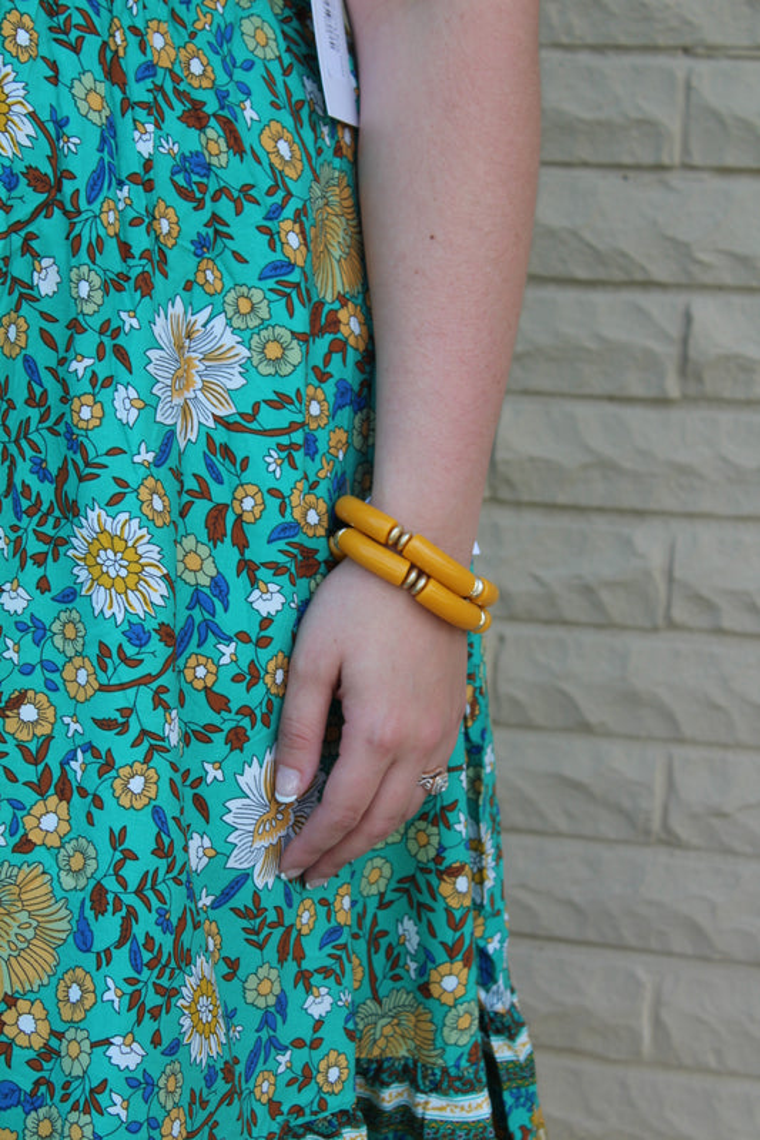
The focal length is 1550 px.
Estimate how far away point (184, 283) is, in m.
0.661
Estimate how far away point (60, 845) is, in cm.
62.7
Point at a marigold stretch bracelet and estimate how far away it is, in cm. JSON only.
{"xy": [417, 550], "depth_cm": 66.5}
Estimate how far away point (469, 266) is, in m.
0.694
